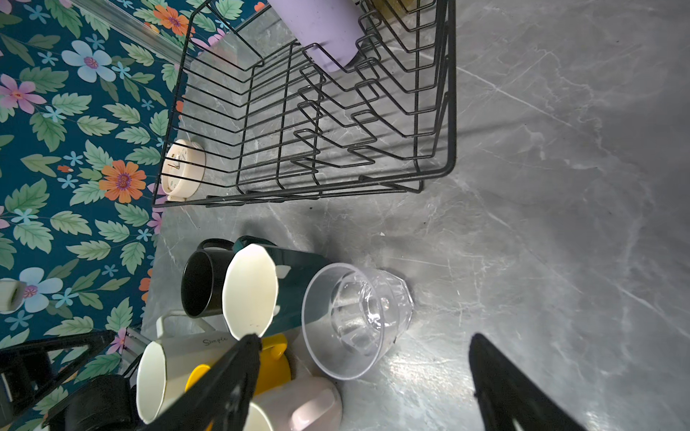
lateral/vertical alignment correction for the white mug @ (173, 355)

left: 23.0 centimeters, then down: 20.0 centimeters

Depth reading at the white mug @ (173, 355)?

29.9 centimeters

